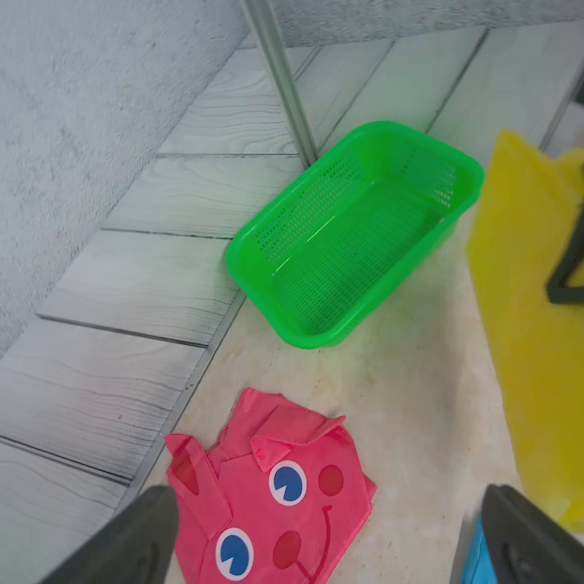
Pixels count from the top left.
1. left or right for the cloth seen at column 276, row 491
left
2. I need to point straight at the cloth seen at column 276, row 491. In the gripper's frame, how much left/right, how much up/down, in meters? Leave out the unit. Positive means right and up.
[-0.053, -0.307]
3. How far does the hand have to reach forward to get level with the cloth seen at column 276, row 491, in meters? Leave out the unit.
0.216
